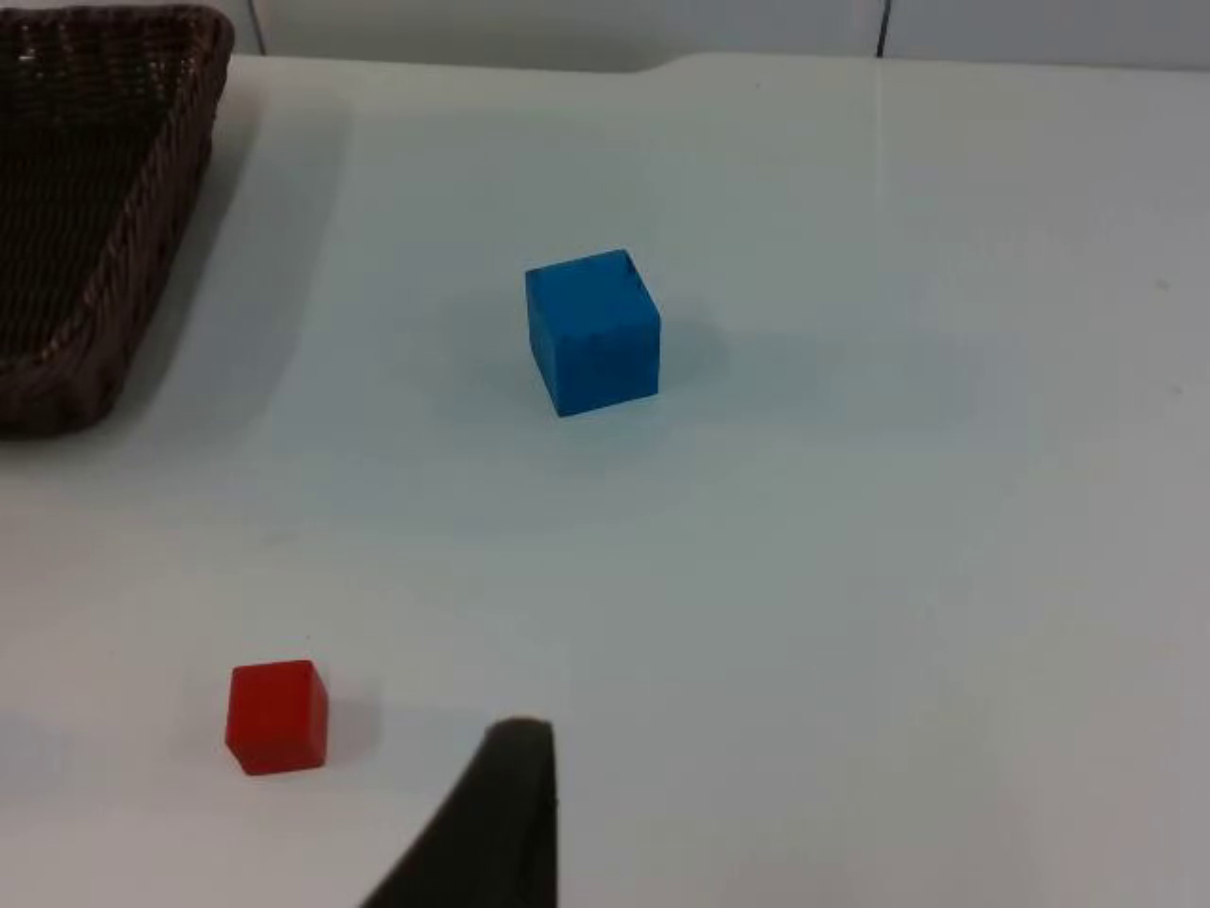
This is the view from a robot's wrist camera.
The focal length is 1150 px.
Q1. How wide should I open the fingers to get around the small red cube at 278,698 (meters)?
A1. To grasp the small red cube at 278,698, the gripper must open about 0.034 m.

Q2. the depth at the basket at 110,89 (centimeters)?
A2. The basket at 110,89 appears at a camera distance of 66.0 cm.

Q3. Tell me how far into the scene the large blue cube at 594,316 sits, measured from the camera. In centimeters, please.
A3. The camera sees the large blue cube at 594,316 at a depth of 50.0 cm.

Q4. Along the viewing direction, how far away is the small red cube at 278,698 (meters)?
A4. From the viewpoint of this photo, the small red cube at 278,698 is 0.405 m away.

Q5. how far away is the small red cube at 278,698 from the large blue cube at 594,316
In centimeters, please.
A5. The 3D distance between the large blue cube at 594,316 and the small red cube at 278,698 comes to 20.7 cm.

